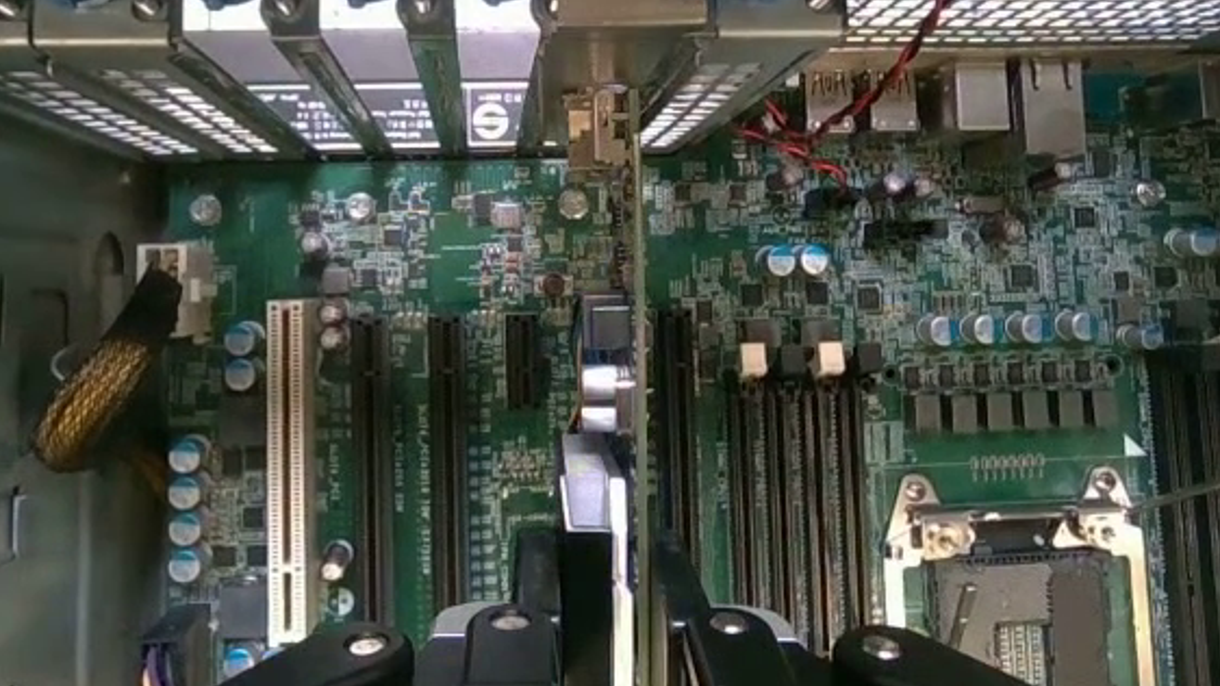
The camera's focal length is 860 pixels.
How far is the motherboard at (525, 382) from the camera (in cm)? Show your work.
Physical span ≈ 28.6 cm
Edges: (165, 368), (1184, 410)
Apparent span = √((1184 - 165)² + (410 - 368)²) = 1020 px
Distance from the camera = focal length × physical span / apparent span = 860 × 28.6 / 1020 = 24.1 cm
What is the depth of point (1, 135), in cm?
16.5
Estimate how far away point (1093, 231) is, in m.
0.247
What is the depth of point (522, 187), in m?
0.239
